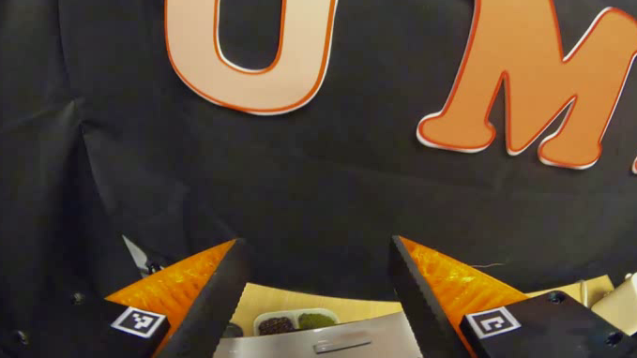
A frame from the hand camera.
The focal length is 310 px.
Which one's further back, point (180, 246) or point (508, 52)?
The farther one is point (180, 246).
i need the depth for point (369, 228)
52.9 centimeters or so.
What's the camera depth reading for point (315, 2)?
The camera is 30.6 centimeters from point (315, 2).
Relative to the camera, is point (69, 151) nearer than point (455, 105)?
No.
